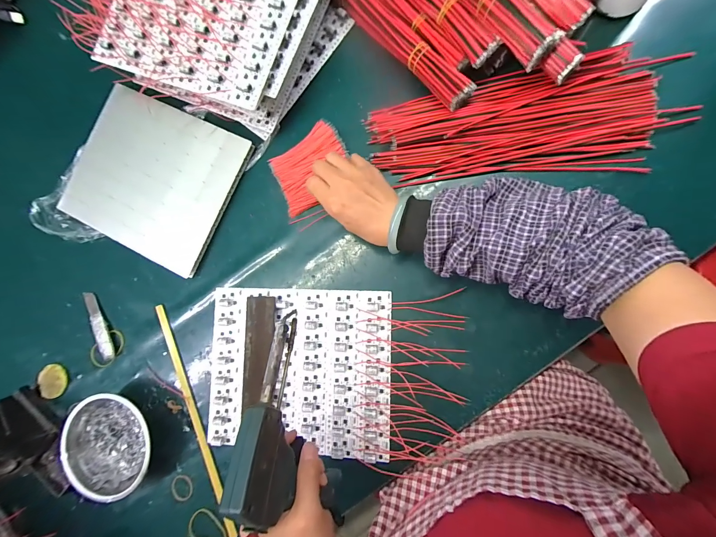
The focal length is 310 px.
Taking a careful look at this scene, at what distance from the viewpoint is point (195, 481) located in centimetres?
43.0

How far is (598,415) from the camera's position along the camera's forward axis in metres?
0.403

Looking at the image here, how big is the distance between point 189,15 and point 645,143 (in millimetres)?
553

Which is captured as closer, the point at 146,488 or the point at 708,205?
the point at 708,205

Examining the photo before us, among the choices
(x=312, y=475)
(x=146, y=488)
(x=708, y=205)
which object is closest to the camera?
(x=312, y=475)

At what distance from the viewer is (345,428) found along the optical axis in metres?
0.391

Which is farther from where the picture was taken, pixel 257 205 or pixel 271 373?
pixel 257 205

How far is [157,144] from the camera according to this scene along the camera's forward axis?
0.429 metres

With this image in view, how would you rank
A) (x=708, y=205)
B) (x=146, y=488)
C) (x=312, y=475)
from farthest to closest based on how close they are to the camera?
(x=146, y=488)
(x=708, y=205)
(x=312, y=475)

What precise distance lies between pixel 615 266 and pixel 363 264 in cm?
25.1

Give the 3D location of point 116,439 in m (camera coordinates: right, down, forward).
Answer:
(-0.348, 0.246, 0.452)

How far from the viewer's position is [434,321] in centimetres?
38.3

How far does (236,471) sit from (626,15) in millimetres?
632

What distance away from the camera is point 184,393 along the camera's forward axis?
0.432 metres

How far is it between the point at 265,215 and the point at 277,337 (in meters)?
0.183

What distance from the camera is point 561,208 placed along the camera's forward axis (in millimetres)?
282

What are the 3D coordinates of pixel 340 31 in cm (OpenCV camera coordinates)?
(-2.4, -32.3, 42.9)

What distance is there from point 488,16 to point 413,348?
379 millimetres

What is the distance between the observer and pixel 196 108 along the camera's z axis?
44.6 cm

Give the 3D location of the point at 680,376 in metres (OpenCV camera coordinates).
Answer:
(0.207, 0.069, 0.202)

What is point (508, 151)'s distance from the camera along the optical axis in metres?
0.383

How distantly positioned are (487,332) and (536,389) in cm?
11.9

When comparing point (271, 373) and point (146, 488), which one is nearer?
point (271, 373)
